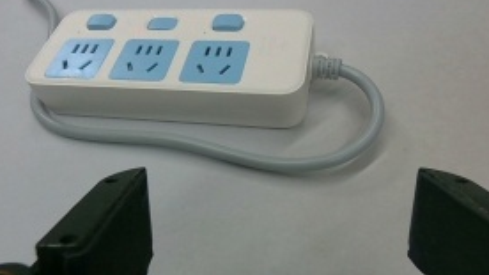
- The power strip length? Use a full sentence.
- Physically, the power strip is about 16.7 cm in length.
